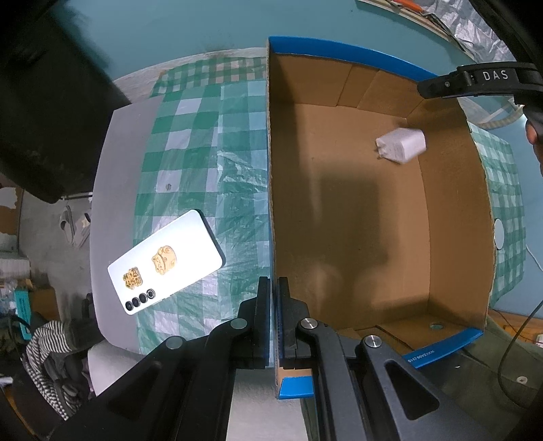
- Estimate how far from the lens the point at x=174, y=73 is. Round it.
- roughly 62 cm
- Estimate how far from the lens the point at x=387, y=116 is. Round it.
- roughly 25 cm
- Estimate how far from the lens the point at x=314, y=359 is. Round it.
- roughly 7 cm
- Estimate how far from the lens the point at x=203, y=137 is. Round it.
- roughly 24 cm
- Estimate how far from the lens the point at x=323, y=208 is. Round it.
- roughly 23 cm
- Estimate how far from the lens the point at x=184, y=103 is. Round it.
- roughly 25 cm
